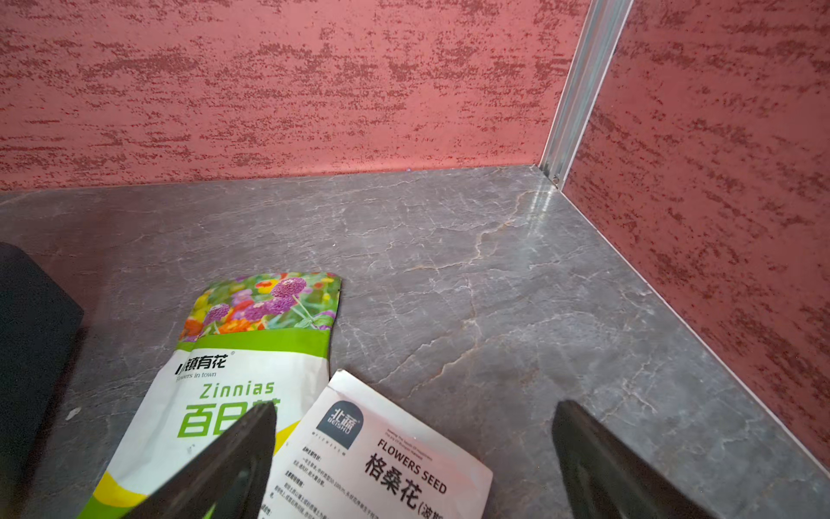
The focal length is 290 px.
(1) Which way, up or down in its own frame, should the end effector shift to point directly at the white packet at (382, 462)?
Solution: down
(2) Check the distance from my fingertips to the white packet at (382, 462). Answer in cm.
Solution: 9.1
